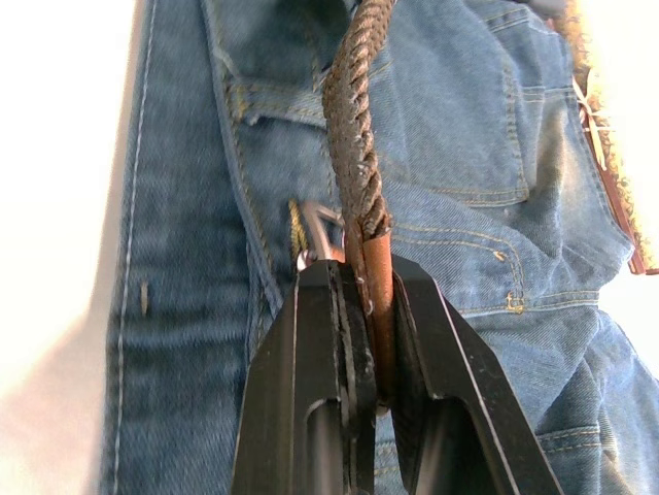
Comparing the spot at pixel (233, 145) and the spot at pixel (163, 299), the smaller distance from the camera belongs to the spot at pixel (163, 299).
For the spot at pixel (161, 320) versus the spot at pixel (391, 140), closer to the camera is the spot at pixel (161, 320).
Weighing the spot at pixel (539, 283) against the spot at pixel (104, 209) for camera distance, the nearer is the spot at pixel (104, 209).
